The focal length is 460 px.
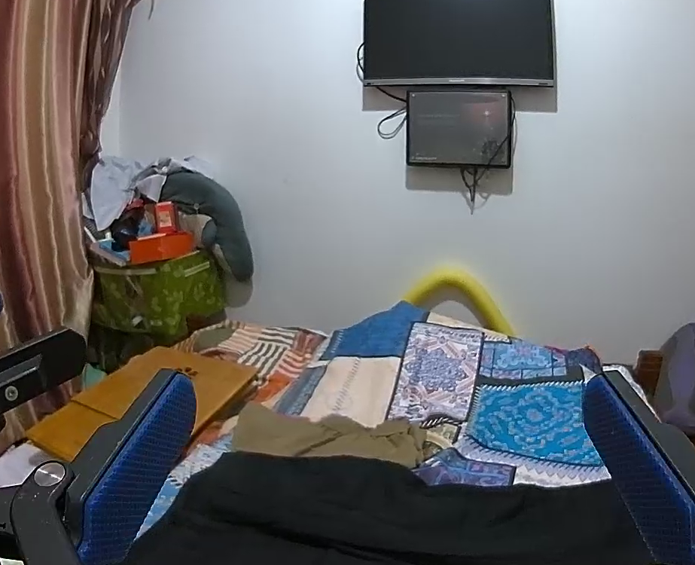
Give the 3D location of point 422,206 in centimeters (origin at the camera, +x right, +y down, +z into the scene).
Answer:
(29.3, -29.8, 177.5)

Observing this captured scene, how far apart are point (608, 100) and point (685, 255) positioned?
69.3 cm

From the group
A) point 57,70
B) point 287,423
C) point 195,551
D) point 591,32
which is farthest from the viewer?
point 57,70

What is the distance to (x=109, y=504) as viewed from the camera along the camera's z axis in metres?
0.075

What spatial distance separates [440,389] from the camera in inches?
35.72

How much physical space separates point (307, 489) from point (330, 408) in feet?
1.126

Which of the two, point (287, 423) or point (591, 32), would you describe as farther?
point (591, 32)

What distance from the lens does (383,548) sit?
0.421 m

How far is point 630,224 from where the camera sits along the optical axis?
153.2cm

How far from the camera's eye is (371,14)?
1558mm

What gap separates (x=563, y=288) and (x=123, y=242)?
1.775m

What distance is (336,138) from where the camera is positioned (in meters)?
1.809

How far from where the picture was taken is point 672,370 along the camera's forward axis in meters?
1.463

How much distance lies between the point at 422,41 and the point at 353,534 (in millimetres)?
1609

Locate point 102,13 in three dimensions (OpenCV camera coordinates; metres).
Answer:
(-1.221, -1.246, 1.722)

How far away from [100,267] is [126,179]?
496 millimetres

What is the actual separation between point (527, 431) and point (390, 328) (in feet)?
1.498

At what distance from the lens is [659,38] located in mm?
1293

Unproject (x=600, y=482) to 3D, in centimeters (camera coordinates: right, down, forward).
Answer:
(34.3, 28.7, 53.2)

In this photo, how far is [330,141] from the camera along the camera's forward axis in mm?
1818

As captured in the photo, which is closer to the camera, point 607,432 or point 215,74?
point 607,432

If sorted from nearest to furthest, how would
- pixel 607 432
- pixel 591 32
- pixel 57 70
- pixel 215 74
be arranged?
pixel 607 432 < pixel 591 32 < pixel 57 70 < pixel 215 74

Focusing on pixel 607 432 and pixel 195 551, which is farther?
pixel 195 551
